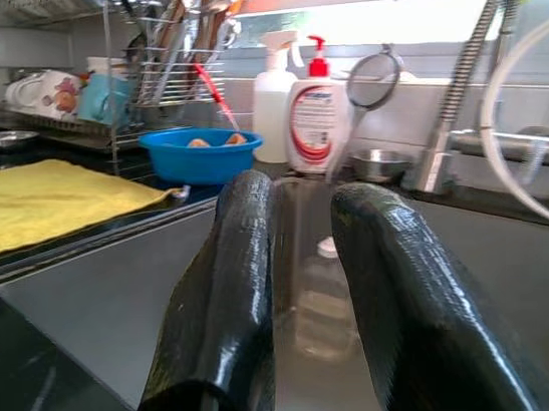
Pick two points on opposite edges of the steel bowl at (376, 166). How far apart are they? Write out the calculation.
Physical span: about 7.2 cm
Opposite edges: (352, 166), (408, 166)
Span in the image = 408 - 352 = 56 px
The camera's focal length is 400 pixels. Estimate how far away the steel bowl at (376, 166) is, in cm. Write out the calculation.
Distance = focal length * physical span / span in the image = 400 * 7.2 / 56 = 51.4 cm
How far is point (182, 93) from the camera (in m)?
0.639
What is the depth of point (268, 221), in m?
0.081
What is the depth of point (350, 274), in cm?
8.9
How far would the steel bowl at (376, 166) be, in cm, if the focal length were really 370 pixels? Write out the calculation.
Distance = focal length * physical span / span in the image = 370 * 7.2 / 56 = 47.6 cm
